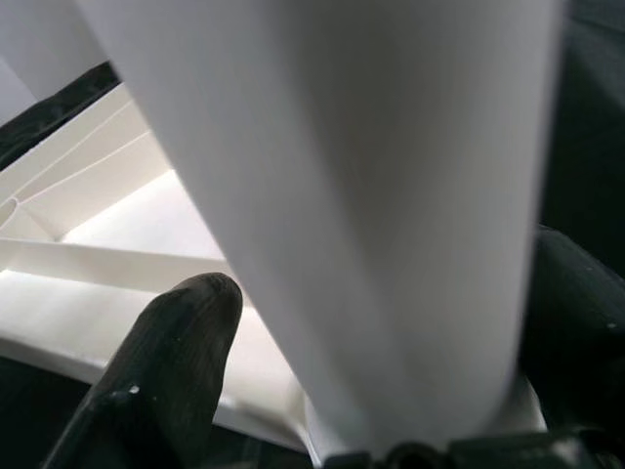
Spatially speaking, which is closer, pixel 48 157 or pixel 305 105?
pixel 305 105

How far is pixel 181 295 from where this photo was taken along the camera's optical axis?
8.1cm

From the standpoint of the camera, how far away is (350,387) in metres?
0.07

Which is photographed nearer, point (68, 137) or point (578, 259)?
point (578, 259)

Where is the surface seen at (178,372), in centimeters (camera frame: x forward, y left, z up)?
(6.5, 2.2, -2.3)

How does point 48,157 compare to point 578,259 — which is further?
point 48,157

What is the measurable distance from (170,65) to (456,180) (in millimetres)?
49

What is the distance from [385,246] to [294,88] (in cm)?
2.8

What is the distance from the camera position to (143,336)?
0.226 feet

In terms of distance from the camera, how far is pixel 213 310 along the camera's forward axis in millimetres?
77

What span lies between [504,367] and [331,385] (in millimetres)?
30

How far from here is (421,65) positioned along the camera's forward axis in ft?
0.19

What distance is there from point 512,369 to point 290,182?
0.164ft

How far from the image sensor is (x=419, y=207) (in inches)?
2.38

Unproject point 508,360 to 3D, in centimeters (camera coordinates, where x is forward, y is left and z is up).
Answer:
(6.7, -3.3, -2.2)

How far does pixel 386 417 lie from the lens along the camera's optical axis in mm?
67

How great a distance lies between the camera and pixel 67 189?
0.991ft

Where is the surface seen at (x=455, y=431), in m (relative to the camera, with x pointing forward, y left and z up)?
(0.066, -0.024, -0.034)

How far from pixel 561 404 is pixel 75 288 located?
0.27 metres

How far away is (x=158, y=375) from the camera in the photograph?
2.42 inches

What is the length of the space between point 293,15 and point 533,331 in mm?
62
